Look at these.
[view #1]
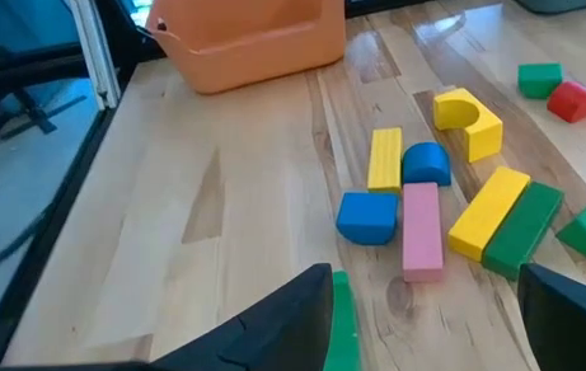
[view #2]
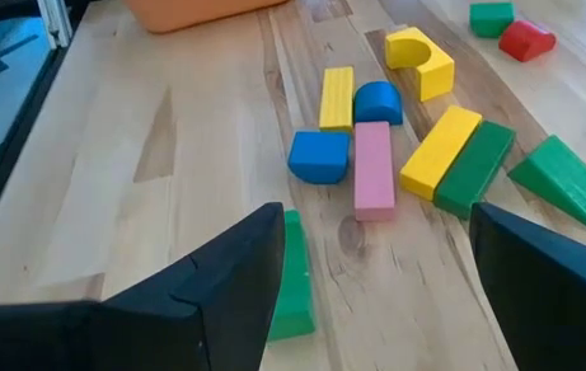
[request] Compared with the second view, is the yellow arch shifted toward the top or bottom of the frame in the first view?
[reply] bottom
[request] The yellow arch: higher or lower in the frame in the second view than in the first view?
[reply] higher
